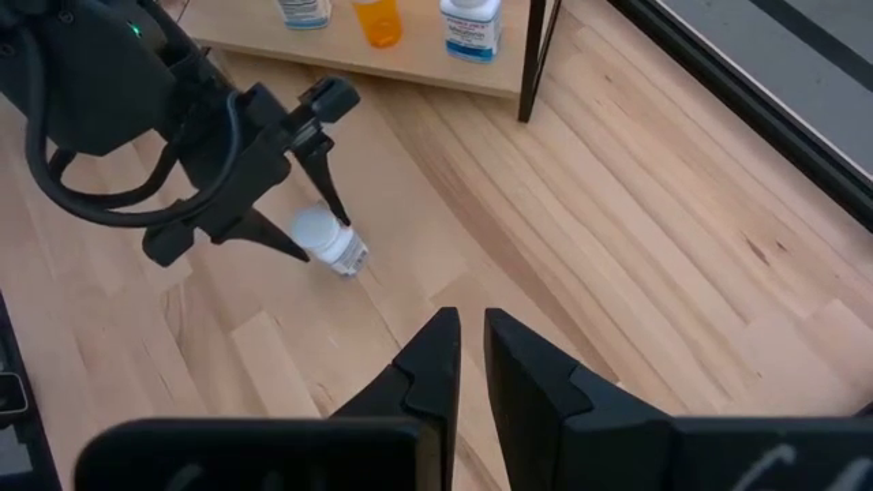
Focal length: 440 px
What's the distance between the gripper's fingertips and the white cap at (317, 224)? Use a full sentence.
The straight-line distance between the gripper tips and the white cap at (317, 224) is 27 centimeters.
The white bottle at (461, 25) is how far from the camera? Use a full sentence.
The distance from the camera to the white bottle at (461, 25) is 38 centimeters.
up or down in the picture so the gripper points at the white bottle at (461, 25)
Use a full sentence.
As shown by the wrist cam, the gripper reaches the white bottle at (461, 25) in aim by moving up.
